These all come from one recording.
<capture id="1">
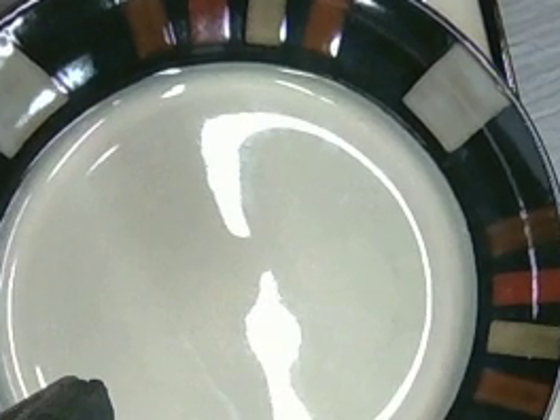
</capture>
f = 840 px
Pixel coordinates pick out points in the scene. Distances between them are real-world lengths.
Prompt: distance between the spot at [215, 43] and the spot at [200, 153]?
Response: approximately 3.4 centimetres

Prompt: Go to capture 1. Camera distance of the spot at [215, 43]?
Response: approximately 25.5 centimetres

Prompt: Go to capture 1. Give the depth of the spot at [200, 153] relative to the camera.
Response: approximately 26.5 centimetres

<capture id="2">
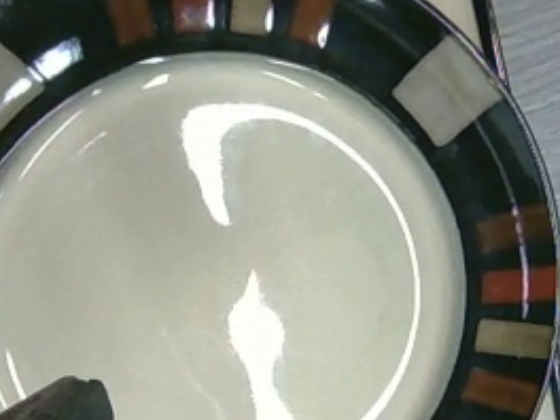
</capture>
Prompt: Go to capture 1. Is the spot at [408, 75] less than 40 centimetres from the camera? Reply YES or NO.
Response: YES

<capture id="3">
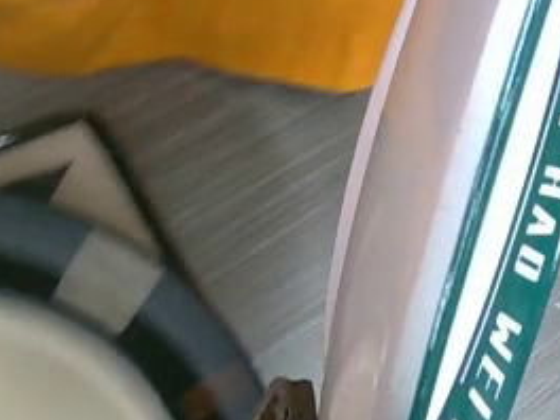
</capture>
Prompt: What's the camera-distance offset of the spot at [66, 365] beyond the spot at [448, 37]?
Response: approximately 19.2 centimetres

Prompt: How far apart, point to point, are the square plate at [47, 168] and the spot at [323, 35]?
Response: approximately 10.6 centimetres

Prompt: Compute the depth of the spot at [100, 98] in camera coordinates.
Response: approximately 30.8 centimetres

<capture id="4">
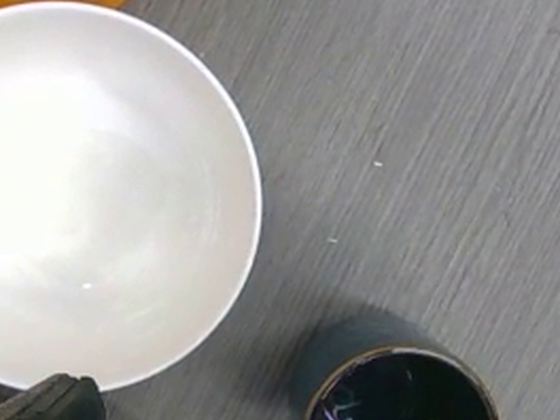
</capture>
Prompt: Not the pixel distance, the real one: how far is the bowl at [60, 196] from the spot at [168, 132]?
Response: approximately 4.8 centimetres

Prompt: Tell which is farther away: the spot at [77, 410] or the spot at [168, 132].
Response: the spot at [168, 132]

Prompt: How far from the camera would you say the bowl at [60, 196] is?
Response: approximately 30.7 centimetres

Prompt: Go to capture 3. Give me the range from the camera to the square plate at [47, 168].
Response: approximately 28.1 centimetres

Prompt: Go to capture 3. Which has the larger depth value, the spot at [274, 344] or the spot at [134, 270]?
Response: the spot at [274, 344]

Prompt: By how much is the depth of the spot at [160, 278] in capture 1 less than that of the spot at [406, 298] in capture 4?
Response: 6.3 centimetres

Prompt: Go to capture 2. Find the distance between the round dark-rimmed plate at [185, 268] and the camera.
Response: approximately 26.2 centimetres

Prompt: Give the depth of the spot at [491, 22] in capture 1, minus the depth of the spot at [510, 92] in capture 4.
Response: -4.7 centimetres

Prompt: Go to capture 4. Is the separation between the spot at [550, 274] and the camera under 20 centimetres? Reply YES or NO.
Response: NO

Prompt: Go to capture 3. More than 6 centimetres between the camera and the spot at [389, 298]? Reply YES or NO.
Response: YES

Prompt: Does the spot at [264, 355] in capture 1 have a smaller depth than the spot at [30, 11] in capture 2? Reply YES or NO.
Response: NO

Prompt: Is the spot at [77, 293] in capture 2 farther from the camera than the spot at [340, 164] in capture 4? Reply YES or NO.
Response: NO

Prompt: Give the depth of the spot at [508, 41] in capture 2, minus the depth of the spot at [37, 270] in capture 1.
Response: 4.4 centimetres

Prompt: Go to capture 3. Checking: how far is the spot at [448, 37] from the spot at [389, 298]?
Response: approximately 2.6 centimetres

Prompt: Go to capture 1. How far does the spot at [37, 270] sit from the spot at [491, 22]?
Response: approximately 16.7 centimetres

